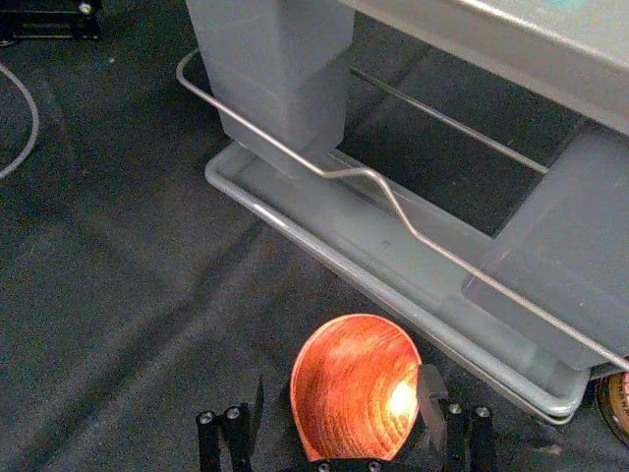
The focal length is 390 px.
Question: Looking at this photo, what's the depth of the spot at pixel (572, 372), in cm?
Answer: around 17.8 cm

Question: Determine whether the spot at pixel (165, 382) is located at a distance greater than 50 cm from the camera. Write 1 for yes and 0 for no.
Answer: 0

Question: Judging from the image, how far is the spot at pixel (106, 194) from the spot at pixel (165, 382), in cm?
Answer: around 12.8 cm

Question: what is distance of the spot at pixel (548, 183) to the camera
[cm]
Answer: around 10.6 cm

